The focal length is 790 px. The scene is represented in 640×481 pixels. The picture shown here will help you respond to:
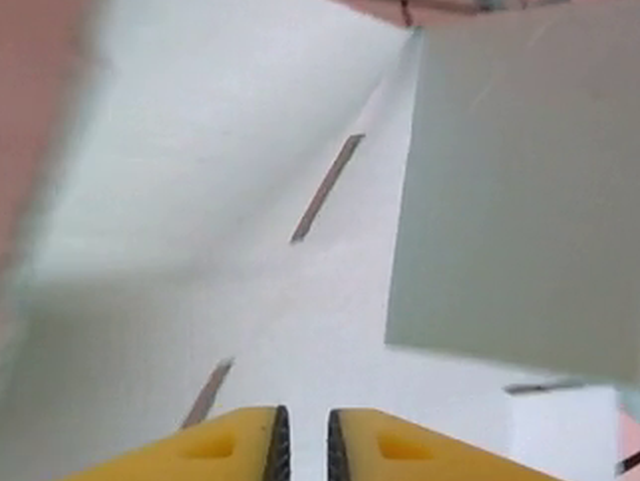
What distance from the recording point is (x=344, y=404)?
9.09 inches

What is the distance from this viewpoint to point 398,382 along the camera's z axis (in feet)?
0.801

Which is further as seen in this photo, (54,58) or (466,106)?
(54,58)

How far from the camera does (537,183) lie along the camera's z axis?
0.313ft

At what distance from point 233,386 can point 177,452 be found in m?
0.129

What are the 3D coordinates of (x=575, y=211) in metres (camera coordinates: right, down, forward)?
(0.029, -0.003, 0.091)

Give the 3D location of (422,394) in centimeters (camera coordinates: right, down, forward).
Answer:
(3.1, 4.7, 24.9)

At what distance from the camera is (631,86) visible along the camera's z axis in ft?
0.288

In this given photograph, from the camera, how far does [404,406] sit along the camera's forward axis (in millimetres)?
245

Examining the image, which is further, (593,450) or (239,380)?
(593,450)

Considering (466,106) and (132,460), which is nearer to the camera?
(132,460)

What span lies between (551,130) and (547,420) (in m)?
0.201

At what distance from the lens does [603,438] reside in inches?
11.25

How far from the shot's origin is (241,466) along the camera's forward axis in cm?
7.6

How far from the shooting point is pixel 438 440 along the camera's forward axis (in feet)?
0.273

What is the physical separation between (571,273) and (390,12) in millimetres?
243

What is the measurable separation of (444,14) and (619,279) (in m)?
0.274
